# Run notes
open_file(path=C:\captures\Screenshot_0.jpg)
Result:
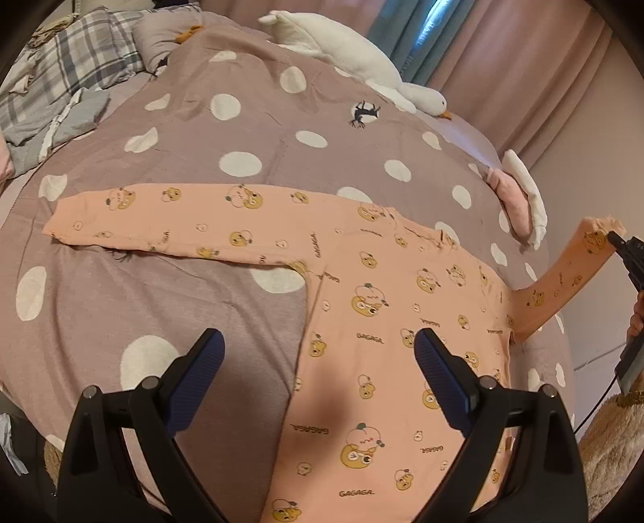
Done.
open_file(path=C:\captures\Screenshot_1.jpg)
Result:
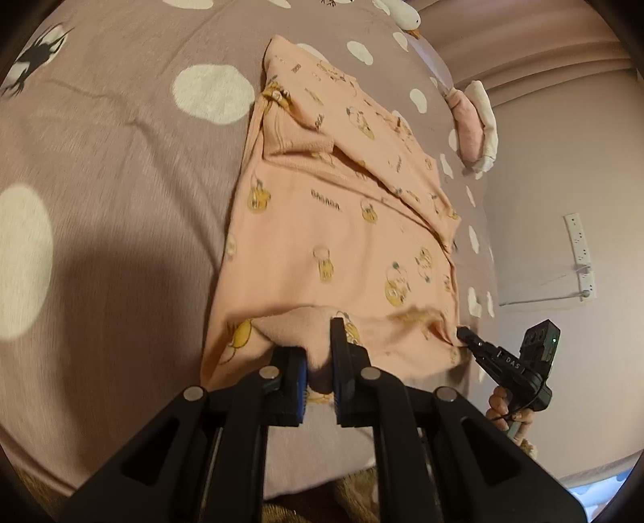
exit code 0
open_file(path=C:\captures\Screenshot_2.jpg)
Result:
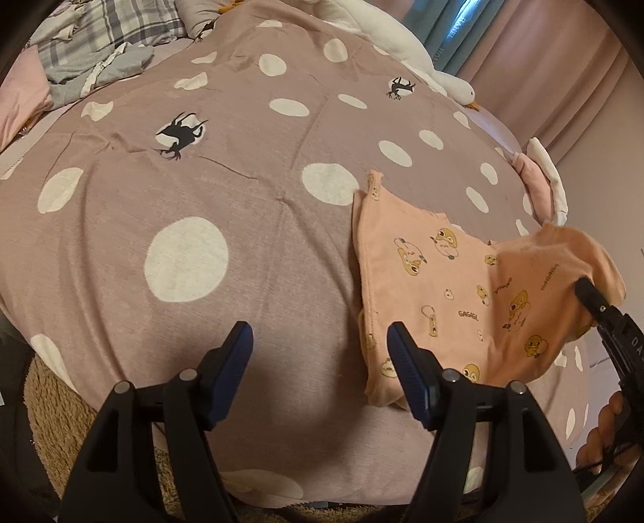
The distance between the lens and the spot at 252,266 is 18.1 cm.
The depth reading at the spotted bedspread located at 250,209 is 20.8 cm.
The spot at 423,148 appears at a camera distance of 45.2 cm.
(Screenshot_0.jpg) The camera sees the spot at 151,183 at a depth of 26.5 cm.
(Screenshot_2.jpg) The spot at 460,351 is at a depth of 19.8 cm.
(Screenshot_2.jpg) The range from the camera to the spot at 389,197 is 26.1 cm.
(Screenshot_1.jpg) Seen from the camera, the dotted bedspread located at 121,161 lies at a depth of 9.1 cm.
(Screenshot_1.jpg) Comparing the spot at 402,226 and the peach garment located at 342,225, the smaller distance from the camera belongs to the peach garment located at 342,225.
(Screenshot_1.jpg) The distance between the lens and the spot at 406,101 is 43.5 cm.
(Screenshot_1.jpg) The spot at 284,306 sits 14.3 cm from the camera.
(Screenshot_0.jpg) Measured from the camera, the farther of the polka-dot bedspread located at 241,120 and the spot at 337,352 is the polka-dot bedspread located at 241,120.
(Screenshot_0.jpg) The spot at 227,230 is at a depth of 27.3 cm.
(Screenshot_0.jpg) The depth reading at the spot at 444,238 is 41.7 cm.
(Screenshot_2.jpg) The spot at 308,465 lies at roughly 12.1 cm from the camera.
